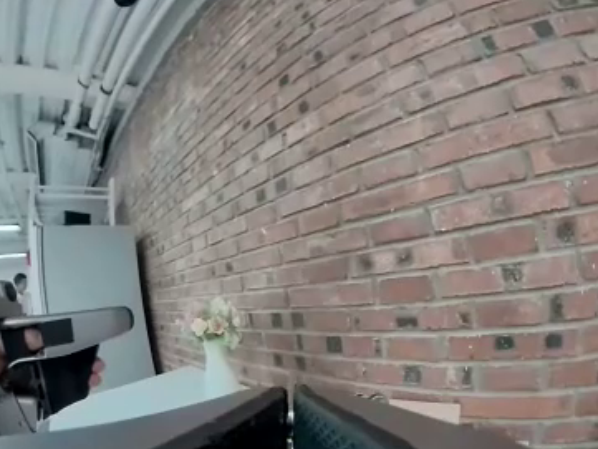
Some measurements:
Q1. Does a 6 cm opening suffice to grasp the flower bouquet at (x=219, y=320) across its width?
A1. Nope

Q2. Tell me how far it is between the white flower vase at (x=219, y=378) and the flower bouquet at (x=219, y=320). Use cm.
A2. 18.2 cm

